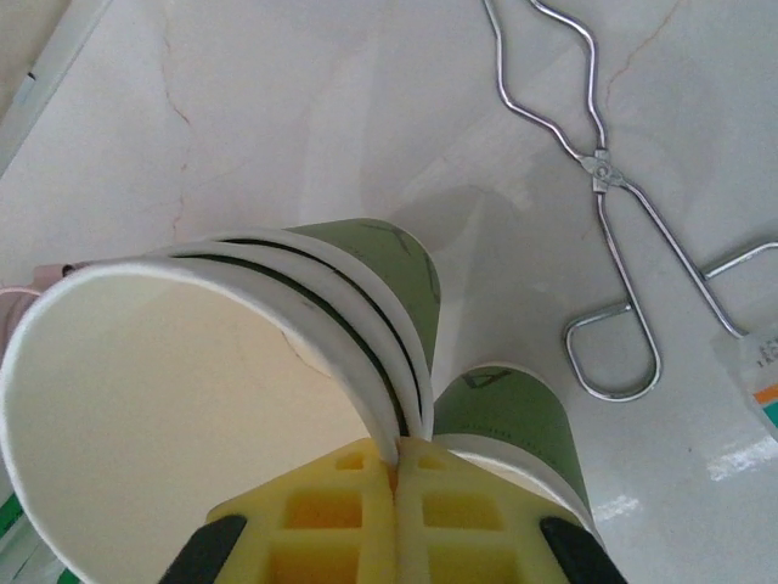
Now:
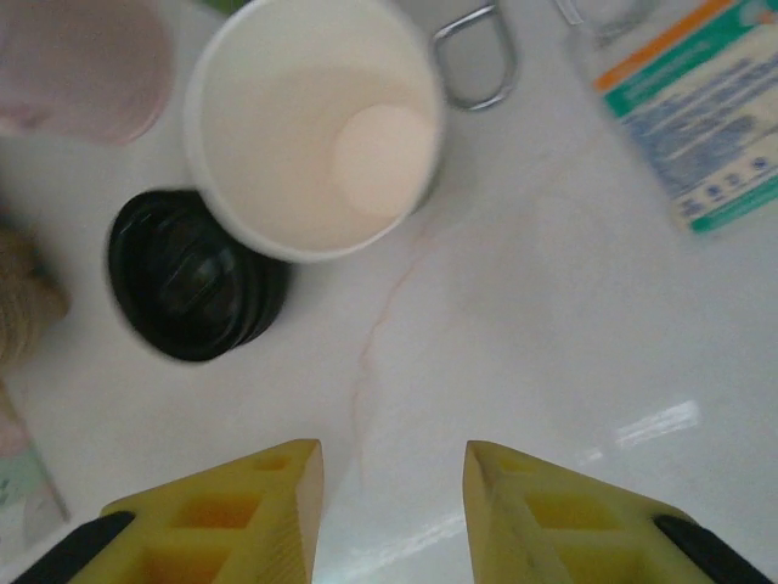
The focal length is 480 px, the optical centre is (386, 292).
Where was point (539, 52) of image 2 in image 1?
[685, 352]
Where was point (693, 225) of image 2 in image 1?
out of view
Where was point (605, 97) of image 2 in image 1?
[764, 409]
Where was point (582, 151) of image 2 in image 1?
[735, 451]
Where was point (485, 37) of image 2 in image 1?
[623, 331]
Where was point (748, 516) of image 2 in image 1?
out of view
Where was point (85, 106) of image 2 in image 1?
hidden
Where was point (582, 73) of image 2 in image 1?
[737, 378]
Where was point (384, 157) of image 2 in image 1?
hidden
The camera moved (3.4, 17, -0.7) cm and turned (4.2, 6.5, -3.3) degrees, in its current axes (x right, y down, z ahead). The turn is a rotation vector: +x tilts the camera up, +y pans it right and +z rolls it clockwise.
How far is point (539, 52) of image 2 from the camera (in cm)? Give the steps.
Same point in image 1: (685, 352)
Lens distortion: small
Without the rotation = (685, 352) rotated by (-4.2, -6.5, 3.3) degrees = (613, 398)
Disparity in y = 398 − 52 = 346 px
Pixels from centre = 398 − 292 = 106 px
Depth = (focal length × move down − pixels from centre × move ahead) ÷ disparity = (480 × 17 − 106 × (-0.7)) ÷ 346 = (8160 − (-74.2)) ÷ 346 = 8234.2 ÷ 346 = 23.8 cm
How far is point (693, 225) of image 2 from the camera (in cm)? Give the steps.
Same point in image 1: out of view, so can't triangulate
Depth by eye ≈ 22.5 cm
